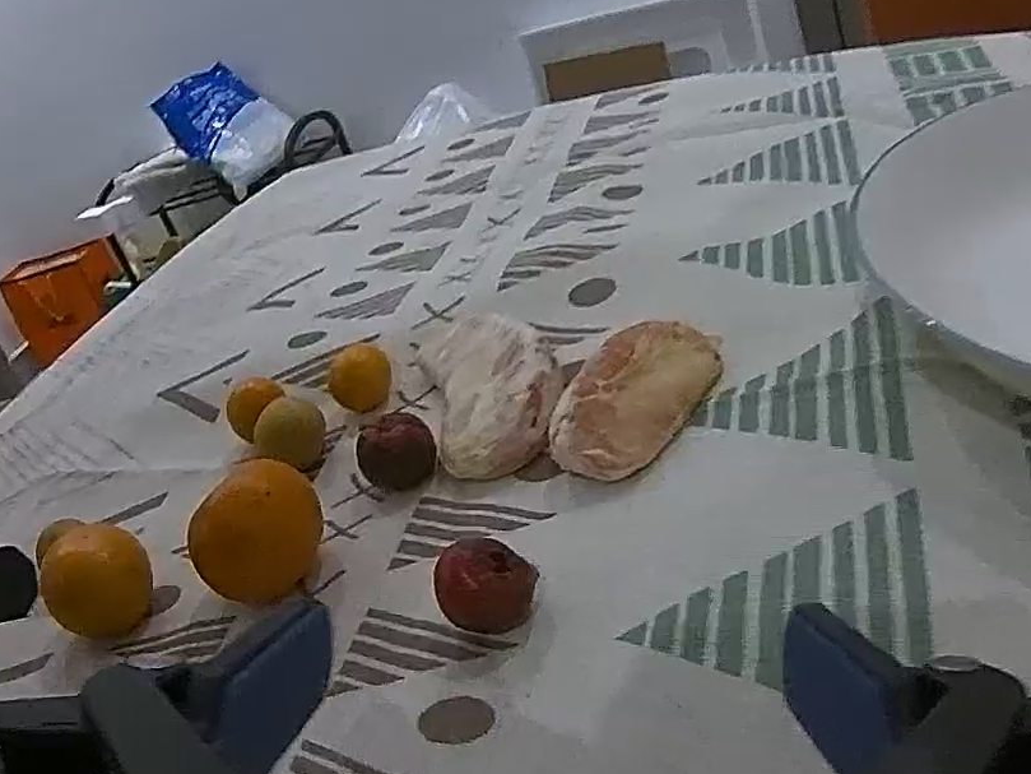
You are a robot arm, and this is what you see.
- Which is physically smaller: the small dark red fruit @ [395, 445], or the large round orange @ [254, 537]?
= small dark red fruit
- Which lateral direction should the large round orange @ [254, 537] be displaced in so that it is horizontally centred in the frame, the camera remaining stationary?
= right
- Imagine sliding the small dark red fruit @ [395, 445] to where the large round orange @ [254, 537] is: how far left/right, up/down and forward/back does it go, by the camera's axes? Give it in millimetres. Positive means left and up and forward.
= (36, -24, -37)
